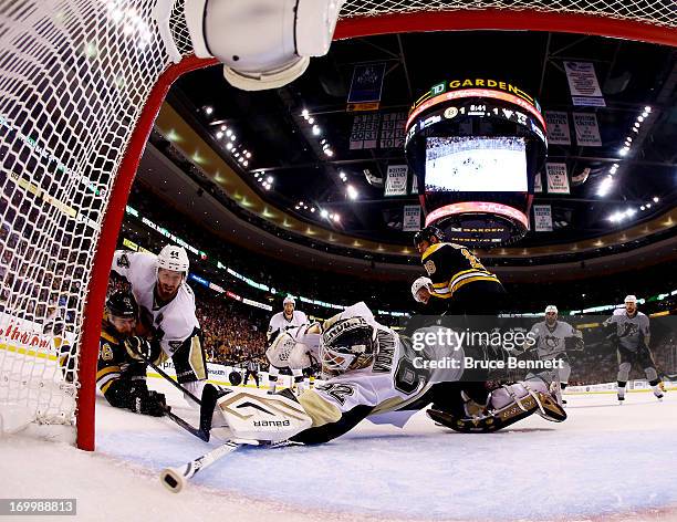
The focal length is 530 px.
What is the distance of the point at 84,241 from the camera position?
1501mm

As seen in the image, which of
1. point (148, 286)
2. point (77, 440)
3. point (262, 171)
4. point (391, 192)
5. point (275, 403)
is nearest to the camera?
point (77, 440)

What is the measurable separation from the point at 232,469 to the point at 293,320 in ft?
18.8

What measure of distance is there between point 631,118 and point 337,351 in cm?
1139

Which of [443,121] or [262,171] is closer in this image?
[443,121]

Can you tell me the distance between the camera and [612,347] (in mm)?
13125

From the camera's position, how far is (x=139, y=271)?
2955 millimetres

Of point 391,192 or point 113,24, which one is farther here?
point 391,192

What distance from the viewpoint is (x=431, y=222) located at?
8109 millimetres

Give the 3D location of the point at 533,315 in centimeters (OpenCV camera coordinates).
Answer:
(653, 183, 1786)

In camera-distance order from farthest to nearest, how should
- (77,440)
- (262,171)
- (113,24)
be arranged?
(262,171)
(77,440)
(113,24)

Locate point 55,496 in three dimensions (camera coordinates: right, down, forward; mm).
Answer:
(-509, 423, 962)

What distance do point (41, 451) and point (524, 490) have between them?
46.1 inches

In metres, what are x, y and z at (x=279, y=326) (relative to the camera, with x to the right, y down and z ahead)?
(-0.80, 0.89, 7.22)

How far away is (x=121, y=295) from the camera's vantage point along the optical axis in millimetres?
2924

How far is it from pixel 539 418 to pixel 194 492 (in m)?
3.08

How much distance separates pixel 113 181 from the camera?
1522 mm

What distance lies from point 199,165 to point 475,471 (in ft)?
39.3

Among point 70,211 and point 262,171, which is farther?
point 262,171

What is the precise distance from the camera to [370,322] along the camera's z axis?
7.71 feet

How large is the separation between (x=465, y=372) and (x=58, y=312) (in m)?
1.94

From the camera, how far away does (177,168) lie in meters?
11.8

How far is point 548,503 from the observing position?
1.17m
